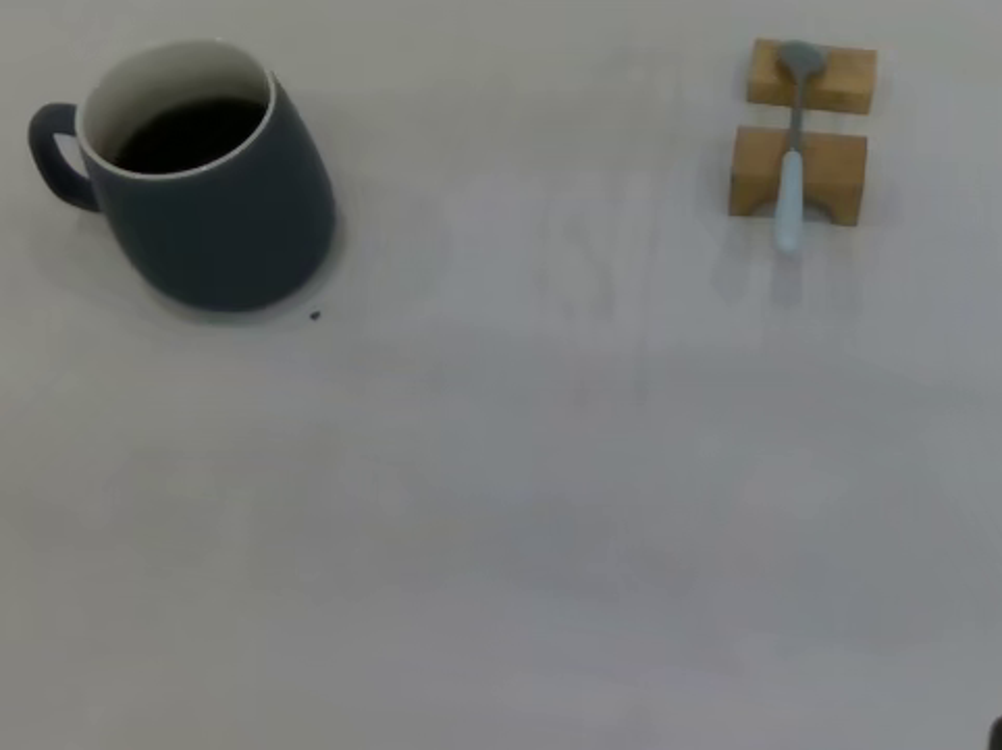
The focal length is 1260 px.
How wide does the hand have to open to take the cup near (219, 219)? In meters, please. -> Around 0.089 meters, I'd say.
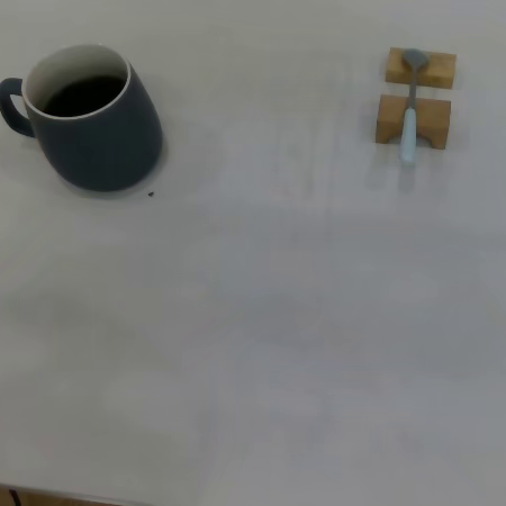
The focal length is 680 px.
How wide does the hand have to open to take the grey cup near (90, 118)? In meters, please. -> Around 0.088 meters, I'd say.
